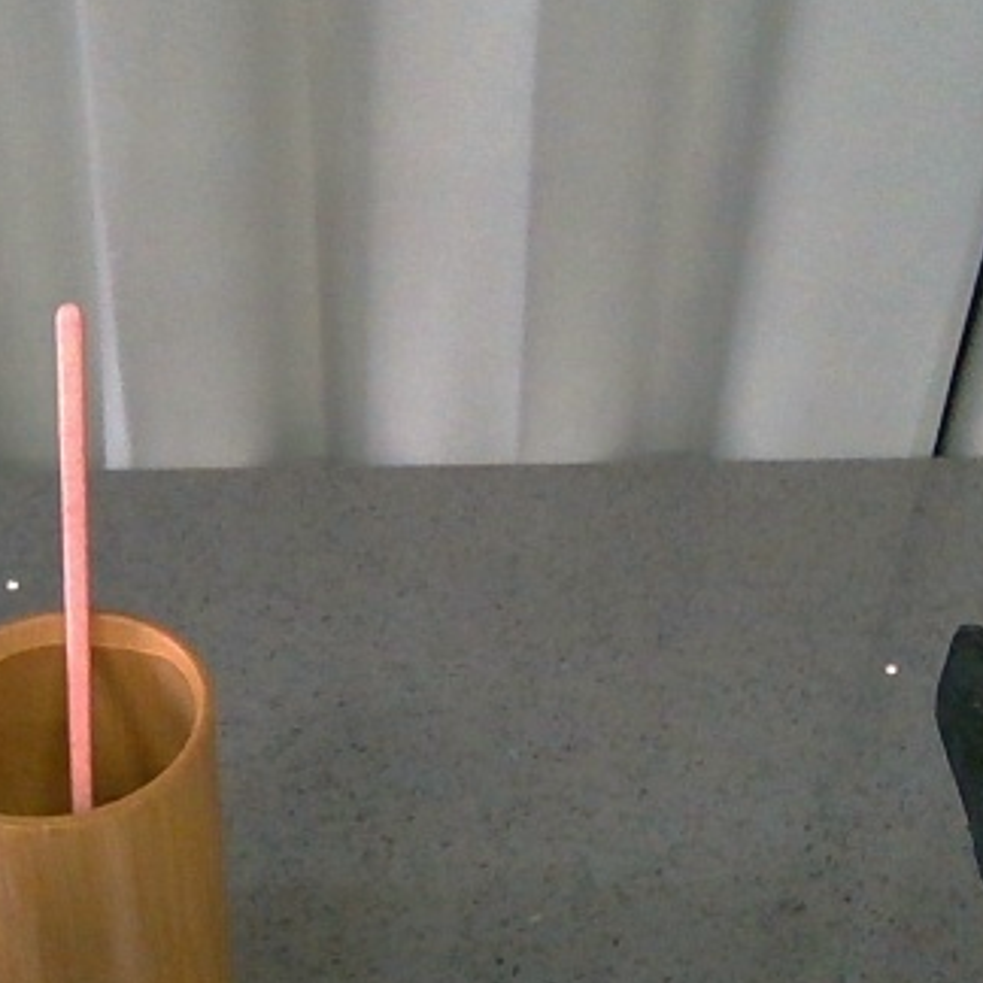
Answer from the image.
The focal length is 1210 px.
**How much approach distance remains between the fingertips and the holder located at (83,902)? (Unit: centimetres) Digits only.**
11.7

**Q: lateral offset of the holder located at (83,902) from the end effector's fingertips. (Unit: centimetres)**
6.7 left

